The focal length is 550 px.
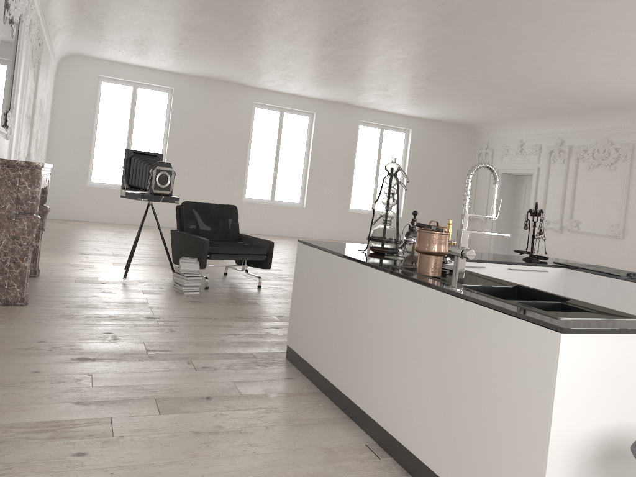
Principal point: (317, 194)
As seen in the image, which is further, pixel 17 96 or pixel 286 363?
pixel 17 96

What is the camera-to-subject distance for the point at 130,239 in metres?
10.3

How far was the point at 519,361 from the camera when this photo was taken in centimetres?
199

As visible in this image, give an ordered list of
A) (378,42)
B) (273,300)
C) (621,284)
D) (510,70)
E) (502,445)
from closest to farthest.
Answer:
1. (502,445)
2. (621,284)
3. (273,300)
4. (378,42)
5. (510,70)

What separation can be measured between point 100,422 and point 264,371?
4.07 ft

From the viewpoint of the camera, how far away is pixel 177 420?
2831mm

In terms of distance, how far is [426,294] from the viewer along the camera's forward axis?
100 inches

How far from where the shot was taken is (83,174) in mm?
12868

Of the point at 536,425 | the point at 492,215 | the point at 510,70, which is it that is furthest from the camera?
the point at 510,70

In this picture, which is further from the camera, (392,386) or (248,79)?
(248,79)

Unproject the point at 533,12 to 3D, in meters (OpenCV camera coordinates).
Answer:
(2.72, -2.30, 6.93)

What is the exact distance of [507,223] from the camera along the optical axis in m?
16.0

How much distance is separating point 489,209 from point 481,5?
10.2 metres

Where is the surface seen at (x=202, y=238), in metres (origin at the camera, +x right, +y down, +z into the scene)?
(-1.32, 0.50, 6.30)

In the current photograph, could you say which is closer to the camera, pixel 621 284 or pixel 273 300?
pixel 621 284

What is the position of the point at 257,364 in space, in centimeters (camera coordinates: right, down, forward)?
(-43, 119, 386)

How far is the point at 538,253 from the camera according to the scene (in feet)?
46.9

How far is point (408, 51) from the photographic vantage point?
30.7 ft

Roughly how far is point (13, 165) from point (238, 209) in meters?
9.77

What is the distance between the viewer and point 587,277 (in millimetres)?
4187

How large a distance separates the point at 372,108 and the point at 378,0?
8478 mm

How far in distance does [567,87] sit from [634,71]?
1.60 metres

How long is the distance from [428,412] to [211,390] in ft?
4.68
